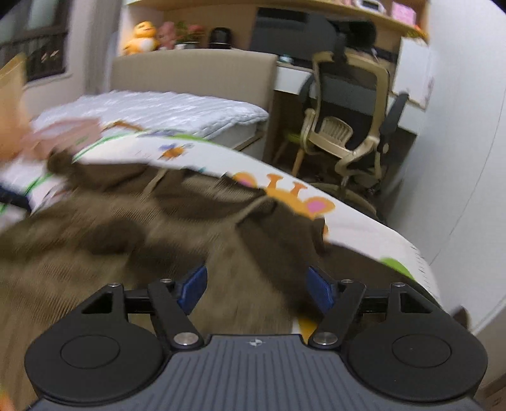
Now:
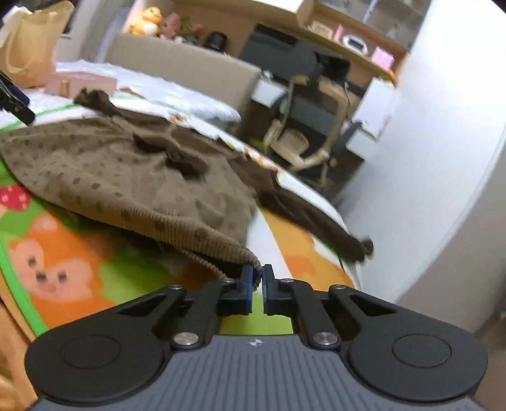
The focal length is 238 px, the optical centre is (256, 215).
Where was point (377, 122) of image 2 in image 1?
[420, 88]
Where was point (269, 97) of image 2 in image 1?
[295, 83]
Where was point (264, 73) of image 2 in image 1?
[281, 58]
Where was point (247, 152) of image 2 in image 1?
[273, 187]
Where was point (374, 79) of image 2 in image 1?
[403, 39]
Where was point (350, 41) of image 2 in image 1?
[363, 3]
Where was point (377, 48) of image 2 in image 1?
[394, 4]
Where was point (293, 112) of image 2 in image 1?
[325, 96]
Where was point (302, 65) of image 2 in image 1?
[320, 40]
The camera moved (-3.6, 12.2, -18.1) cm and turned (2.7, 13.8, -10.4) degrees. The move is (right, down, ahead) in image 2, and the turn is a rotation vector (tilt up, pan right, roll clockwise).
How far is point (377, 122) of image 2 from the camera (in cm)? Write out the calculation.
Same point in image 1: (420, 88)
Lens distortion: too large to triangulate
Estimated depth: about 146.0 cm
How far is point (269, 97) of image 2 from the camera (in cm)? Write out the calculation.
Same point in image 1: (295, 83)
Lens distortion: too large to triangulate
Estimated depth: about 147.6 cm
